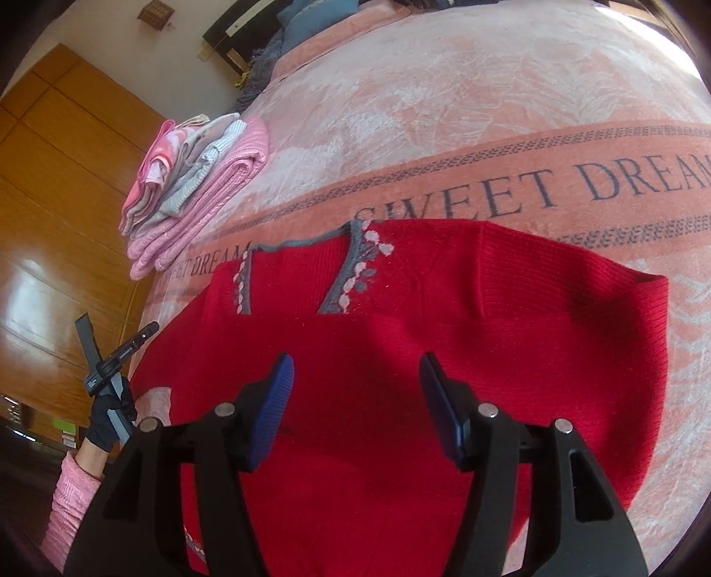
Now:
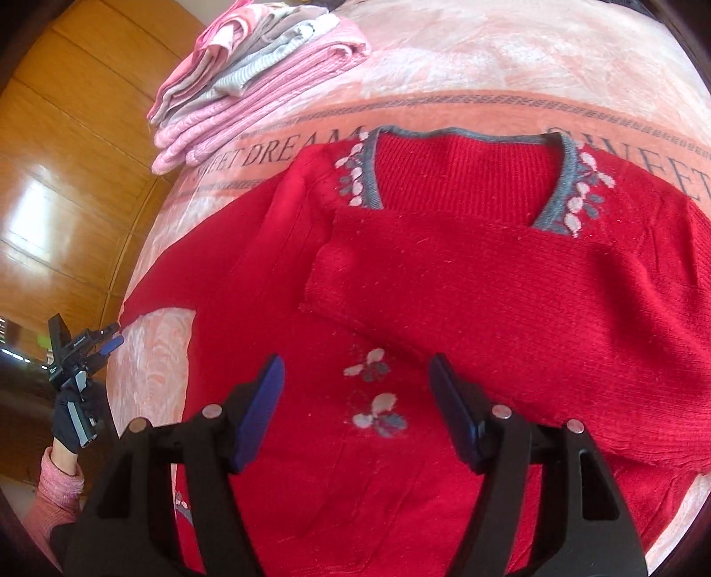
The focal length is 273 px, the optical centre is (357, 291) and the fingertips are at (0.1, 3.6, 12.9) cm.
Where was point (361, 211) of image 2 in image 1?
[239, 317]
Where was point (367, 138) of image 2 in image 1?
[246, 257]
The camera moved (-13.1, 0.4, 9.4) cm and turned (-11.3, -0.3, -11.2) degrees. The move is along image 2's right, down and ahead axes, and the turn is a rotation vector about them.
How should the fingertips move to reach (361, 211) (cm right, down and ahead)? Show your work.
In image 1: (239, 317)
Lens distortion: too large to triangulate
Depth ~ 18.5 cm
Right of the camera = (x - centre x) * depth / focal length = (361 - 357) * 18.5 / 273 = 0.3 cm
Down from the camera = (y - centre y) * depth / focal length = (211 - 291) * 18.5 / 273 = -5.4 cm
Offset = (right, down, depth) - fingertips = (0.3, -5.4, 18.5) - (0.1, 3.6, 12.9) = (0.2, -9.0, 5.6) cm
Between the fingers? no
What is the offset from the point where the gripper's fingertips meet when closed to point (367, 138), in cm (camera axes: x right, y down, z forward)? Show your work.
In image 1: (246, 257)
Lens distortion: too large to triangulate
Depth ~ 21.5 cm
Right of the camera ~ 0.9 cm
Down from the camera ~ -13.6 cm
Offset = (right, down, depth) - fingertips = (0.9, -13.6, 21.5) - (0.1, 3.6, 12.9) = (0.8, -17.2, 8.6) cm
Between the fingers? no
